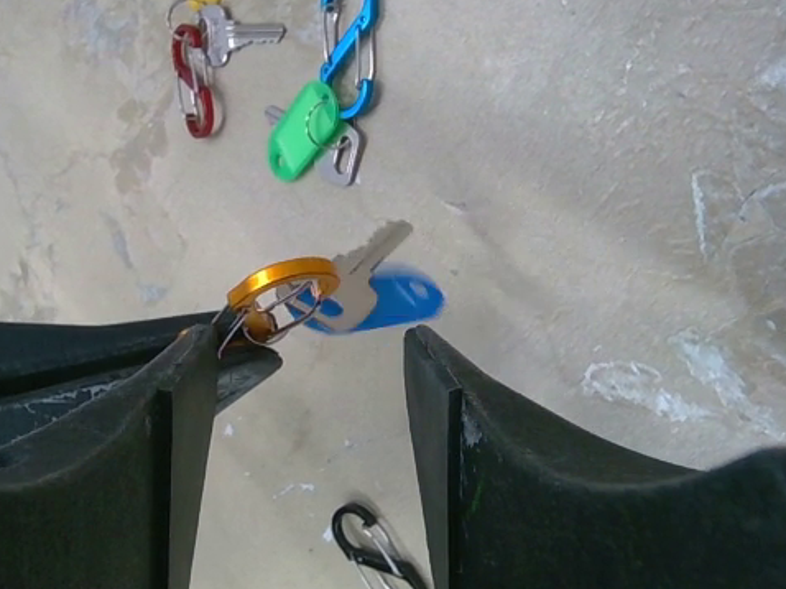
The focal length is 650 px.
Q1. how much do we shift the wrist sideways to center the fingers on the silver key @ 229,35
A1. 35 millimeters left.

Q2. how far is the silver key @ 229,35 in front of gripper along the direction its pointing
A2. About 166 millimeters.

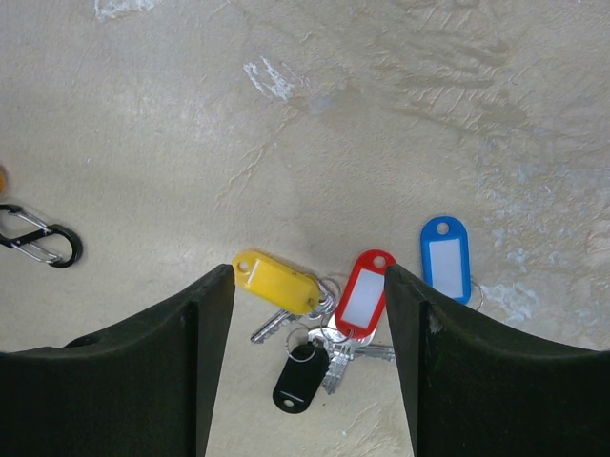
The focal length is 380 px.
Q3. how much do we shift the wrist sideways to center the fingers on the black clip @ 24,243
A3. 153 millimeters left.

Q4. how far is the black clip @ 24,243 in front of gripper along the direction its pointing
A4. About 39 millimeters.

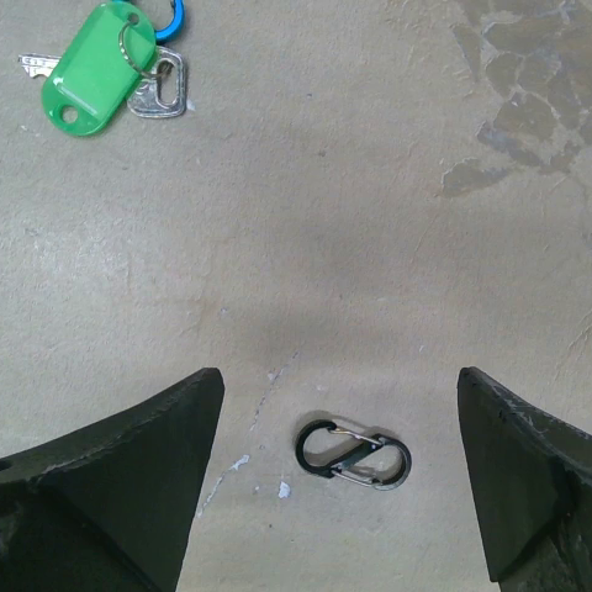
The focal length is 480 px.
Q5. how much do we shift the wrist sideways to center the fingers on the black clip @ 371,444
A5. 11 millimeters right.

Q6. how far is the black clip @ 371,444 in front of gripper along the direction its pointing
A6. About 9 millimeters.

